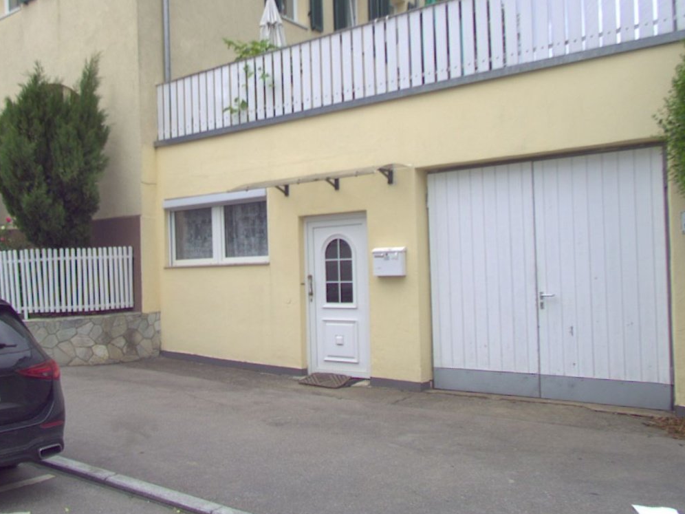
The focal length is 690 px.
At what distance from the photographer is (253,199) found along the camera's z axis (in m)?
9.26

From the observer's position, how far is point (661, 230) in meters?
7.01

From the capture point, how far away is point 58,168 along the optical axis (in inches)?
355

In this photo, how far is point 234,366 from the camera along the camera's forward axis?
30.5 ft

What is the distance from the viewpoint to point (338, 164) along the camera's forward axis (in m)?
8.47

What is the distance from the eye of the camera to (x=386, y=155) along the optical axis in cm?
815

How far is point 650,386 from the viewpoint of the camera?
23.1ft

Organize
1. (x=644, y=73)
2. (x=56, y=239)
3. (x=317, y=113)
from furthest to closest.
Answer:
(x=56, y=239) > (x=317, y=113) > (x=644, y=73)

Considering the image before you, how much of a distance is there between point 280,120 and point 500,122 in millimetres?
2757

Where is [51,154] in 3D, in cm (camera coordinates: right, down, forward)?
(-407, -141, 913)

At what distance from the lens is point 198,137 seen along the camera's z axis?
9.71 meters

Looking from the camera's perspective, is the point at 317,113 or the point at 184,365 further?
the point at 184,365

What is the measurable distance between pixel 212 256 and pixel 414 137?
357 cm

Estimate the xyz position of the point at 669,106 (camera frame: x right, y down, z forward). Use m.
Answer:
(2.86, -1.31, 6.82)

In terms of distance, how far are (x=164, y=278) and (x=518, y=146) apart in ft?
17.4

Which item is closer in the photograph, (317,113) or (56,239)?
(317,113)

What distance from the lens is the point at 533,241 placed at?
7.55 metres

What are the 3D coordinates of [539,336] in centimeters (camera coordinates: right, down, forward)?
(196, 79, 753)

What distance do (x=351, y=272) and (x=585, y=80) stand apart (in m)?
3.12

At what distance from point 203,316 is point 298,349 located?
5.42ft

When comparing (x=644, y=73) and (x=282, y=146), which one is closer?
(x=644, y=73)

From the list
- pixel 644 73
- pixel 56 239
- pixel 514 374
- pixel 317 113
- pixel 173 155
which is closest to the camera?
pixel 644 73

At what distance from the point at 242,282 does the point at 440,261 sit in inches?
107
